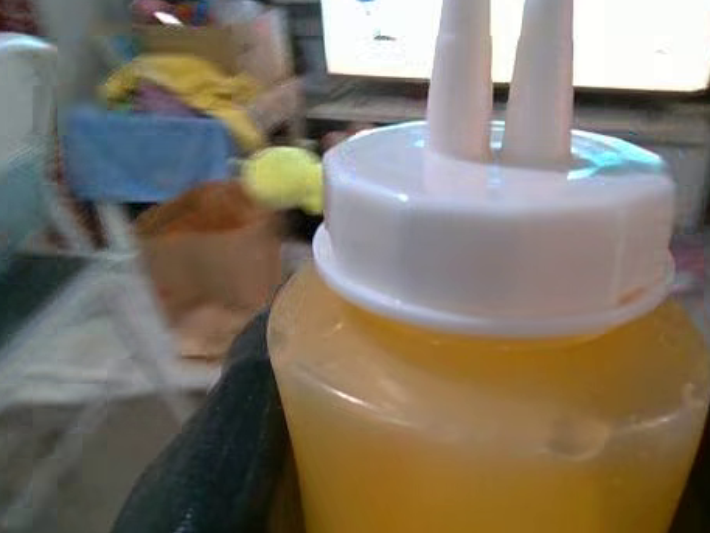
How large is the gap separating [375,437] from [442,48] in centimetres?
3.6

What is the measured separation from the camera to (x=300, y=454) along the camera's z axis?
0.208ft

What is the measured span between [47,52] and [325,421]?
1000 mm

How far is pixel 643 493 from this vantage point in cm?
5.6

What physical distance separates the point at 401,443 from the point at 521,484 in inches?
0.45

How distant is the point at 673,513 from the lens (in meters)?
0.061

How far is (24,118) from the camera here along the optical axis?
923 millimetres

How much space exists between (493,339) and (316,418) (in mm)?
18

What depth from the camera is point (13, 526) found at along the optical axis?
851 millimetres

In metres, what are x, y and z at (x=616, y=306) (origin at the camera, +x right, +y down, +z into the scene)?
(0.025, 0.004, 0.057)

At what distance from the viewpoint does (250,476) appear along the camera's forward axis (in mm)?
57

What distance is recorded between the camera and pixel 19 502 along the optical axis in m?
0.875

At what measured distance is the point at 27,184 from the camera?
0.980 metres

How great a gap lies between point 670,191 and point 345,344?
3.5cm

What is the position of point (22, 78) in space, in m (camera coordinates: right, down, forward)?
(-0.446, -0.252, 0.894)

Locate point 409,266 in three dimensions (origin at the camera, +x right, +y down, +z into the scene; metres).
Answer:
(0.005, 0.000, 0.056)

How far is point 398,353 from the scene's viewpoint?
58 mm

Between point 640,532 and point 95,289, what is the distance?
3.507 ft
